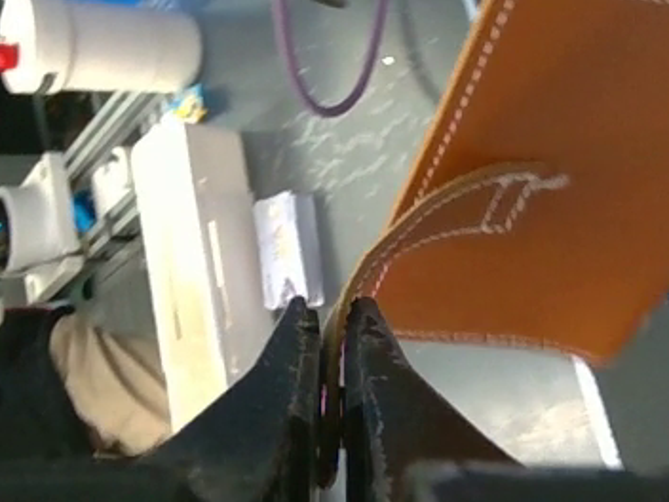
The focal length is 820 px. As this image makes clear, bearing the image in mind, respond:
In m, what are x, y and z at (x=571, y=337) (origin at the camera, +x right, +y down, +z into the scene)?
(0.054, 0.019, 0.187)

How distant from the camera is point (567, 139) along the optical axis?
0.155 m

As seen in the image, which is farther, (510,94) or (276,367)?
(510,94)

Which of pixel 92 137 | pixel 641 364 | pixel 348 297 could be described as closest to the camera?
pixel 348 297

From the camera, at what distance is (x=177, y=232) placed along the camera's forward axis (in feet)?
2.274

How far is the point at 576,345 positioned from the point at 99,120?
31.67 inches

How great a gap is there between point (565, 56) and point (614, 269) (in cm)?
5.4

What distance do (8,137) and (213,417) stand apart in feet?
9.153

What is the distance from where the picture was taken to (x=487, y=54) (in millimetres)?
142

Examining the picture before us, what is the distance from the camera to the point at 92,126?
0.923 meters

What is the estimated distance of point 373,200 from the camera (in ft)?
1.905

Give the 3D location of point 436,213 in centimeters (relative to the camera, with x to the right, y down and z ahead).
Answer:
(1.9, -0.7, 15.6)

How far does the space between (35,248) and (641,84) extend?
0.928 meters

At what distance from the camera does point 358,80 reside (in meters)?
0.533

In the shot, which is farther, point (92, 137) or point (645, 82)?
point (92, 137)

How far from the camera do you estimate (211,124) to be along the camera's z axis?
754mm

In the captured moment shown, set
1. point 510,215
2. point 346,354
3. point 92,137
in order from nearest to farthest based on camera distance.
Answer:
point 346,354, point 510,215, point 92,137

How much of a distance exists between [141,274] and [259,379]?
82.2 centimetres

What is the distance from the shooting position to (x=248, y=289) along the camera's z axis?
67.8 cm

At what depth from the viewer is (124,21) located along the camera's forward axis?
716mm

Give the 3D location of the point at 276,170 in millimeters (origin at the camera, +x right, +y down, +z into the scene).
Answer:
(-48, -67, 676)

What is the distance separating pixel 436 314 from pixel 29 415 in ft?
2.964

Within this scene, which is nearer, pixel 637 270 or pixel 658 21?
pixel 658 21
